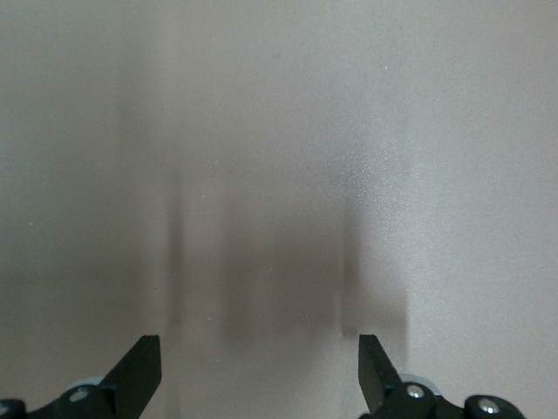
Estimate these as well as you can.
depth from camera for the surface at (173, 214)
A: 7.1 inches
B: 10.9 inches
A: 7.1 inches
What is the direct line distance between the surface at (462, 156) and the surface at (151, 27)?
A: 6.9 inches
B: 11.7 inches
A: 6.9 inches
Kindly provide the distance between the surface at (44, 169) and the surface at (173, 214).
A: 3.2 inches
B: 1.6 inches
A: 3.2 inches
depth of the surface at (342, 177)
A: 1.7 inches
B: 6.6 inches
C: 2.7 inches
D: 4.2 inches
B: 6.6 inches
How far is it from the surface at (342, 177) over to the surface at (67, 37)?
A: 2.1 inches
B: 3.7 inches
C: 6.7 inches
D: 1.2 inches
C: 6.7 inches
